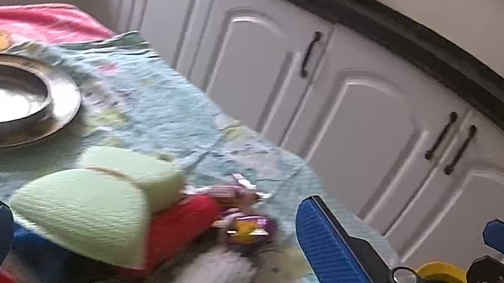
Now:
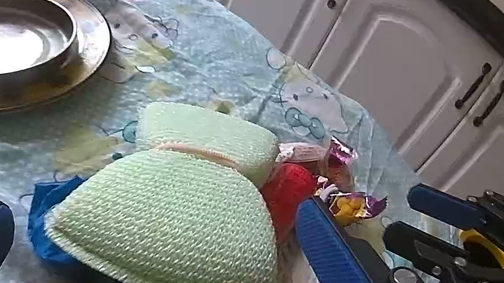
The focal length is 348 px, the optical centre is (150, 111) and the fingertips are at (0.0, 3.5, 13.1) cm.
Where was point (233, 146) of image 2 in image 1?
[136, 170]
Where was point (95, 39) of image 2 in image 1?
[67, 104]
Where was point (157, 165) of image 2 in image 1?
[76, 176]
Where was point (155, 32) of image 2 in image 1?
[116, 101]
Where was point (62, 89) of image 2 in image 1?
[36, 137]
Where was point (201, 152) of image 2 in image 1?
[110, 171]
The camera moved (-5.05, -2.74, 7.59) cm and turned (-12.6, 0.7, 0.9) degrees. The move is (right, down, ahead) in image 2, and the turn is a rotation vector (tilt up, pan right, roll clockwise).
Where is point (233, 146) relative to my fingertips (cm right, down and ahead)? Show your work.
Same point in image 1: (136, 170)
Lens distortion: small
With the camera's turn undone = (136, 170) rotated by (12.6, -0.7, -0.9) degrees = (132, 93)
Parallax in x = 132 - 233 = -101 px
Pixels from centre = 132 - 150 = -18 px
Depth = (focal length · move right - pixels from centre · move ahead) / parallax = (348 · (-5.05) - (-18) · 7.59) / (-101) = (-1757.4 - (-136.62)) / (-101) = -1620.78 / (-101) = 16.0 cm
Right of the camera = (x - centre x) · depth / focal length = (233 - 150) · 16.0 / 348 = 3.8 cm
Down from the camera = (y - centre y) · depth / focal length = (146 - 111) · 16.0 / 348 = 1.6 cm
From the fingertips = (right, down, depth) - fingertips = (3.8, 1.6, 16.0) - (0.0, 3.5, 13.1) = (3.8, -1.9, 2.9) cm
Between the fingers? no
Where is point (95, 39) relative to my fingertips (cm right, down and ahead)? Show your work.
Same point in image 1: (67, 104)
Lens distortion: small
With the camera's turn undone = (67, 104) rotated by (12.6, -0.7, -0.9) degrees = (59, 27)
Parallax in x = 59 - 95 = -36 px
Pixels from centre = 59 - 150 = -91 px
Depth = (focal length · move right - pixels from centre · move ahead) / parallax = (348 · (-5.05) - (-91) · 7.59) / (-36) = (-1757.4 - (-690.69)) / (-36) = -1066.71 / (-36) = 29.6 cm
Right of the camera ≈ -4.8 cm
Down from the camera ≈ -6.3 cm
From the fingertips = (right, down, depth) - fingertips = (-4.8, -6.3, 29.6) - (0.0, 3.5, 13.1) = (-4.8, -9.8, 16.5) cm
Between the fingers? no
